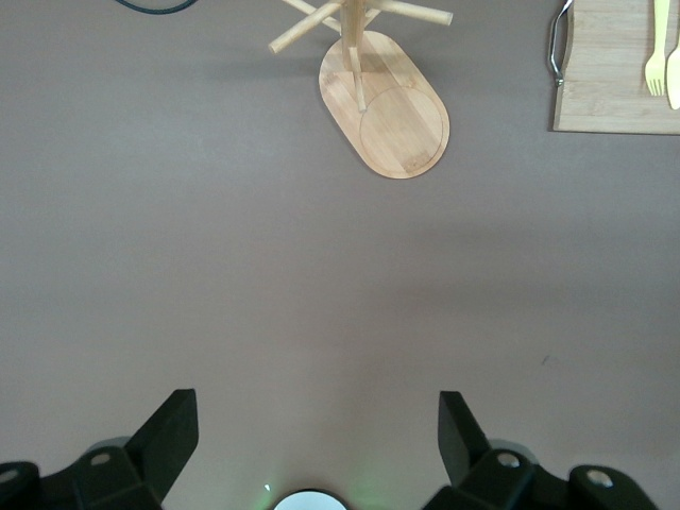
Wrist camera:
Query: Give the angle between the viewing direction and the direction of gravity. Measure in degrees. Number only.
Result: 11
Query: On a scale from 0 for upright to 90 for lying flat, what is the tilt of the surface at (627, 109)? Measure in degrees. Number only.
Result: 89
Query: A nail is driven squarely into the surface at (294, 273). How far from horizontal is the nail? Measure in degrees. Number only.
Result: 90
